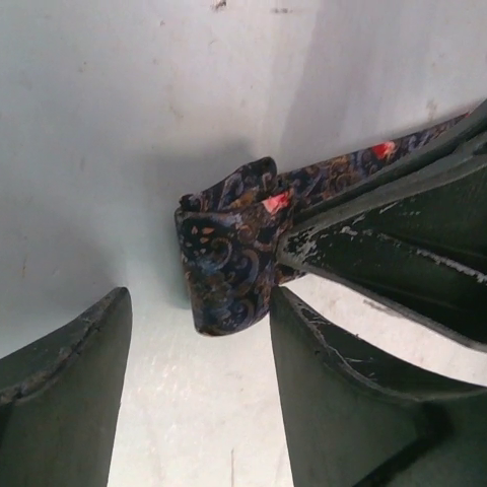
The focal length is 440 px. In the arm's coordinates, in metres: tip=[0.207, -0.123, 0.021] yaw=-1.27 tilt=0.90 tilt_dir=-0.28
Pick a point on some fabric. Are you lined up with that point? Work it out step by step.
Fabric: at (234, 217)
Going straight down, the gripper lands at: (193, 296)
Offset right in the picture ≈ 0.011 m
Offset up in the picture ≈ 0.027 m
Picture right, in the arm's axes = (cos(yaw), sin(yaw)) = (cos(-1.27), sin(-1.27)) = (0.296, -0.955)
Picture up, in the arm's axes = (-sin(yaw), cos(yaw)) = (0.955, 0.296)
Move = offset right × picture right + offset up × picture up = 0.011 × (0.296, -0.955) + 0.027 × (0.955, 0.296) = (0.029, -0.003) m
Target = tip + move = (0.207, -0.123) + (0.029, -0.003) = (0.236, -0.126) m
Distance to move = √(0.029² + (-0.003)²) = 0.029 m
Lined up (within 0.02 m)? 0.029 ≥ 0.02, so no
